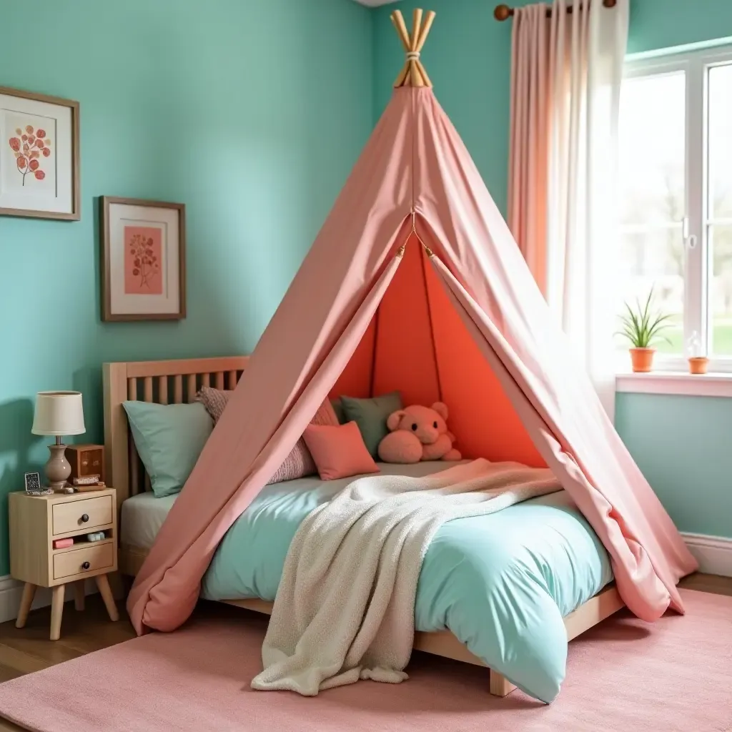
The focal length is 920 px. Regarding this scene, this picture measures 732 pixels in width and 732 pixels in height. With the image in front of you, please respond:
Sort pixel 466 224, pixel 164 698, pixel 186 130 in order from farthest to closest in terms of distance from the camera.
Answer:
pixel 186 130 → pixel 466 224 → pixel 164 698

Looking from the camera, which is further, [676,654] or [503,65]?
[503,65]

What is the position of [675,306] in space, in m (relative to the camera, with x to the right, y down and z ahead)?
(1.47, -0.28, 4.36)

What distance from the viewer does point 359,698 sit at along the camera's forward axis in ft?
9.05

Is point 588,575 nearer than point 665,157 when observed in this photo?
Yes

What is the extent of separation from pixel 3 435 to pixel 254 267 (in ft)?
5.12

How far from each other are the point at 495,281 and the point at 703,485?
5.09ft

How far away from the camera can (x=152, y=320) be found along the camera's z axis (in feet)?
13.4

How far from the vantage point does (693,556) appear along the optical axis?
4.14m

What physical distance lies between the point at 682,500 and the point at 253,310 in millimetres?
2238

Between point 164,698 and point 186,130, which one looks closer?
point 164,698

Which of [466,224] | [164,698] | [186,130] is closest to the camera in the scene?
[164,698]

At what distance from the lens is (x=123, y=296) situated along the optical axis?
3926mm

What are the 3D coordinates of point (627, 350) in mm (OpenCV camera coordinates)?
(1292, -76, 4527)

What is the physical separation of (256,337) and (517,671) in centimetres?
240

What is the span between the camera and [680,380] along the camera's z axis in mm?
4191

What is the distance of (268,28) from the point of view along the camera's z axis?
458 cm

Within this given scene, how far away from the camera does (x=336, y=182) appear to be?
5.04 m

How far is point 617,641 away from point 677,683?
0.39 metres

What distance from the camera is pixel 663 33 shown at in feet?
13.8

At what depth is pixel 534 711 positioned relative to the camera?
2.67 metres

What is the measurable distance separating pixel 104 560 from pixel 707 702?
2.18m

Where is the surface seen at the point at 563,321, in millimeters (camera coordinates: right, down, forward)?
(943, -213, 4379)
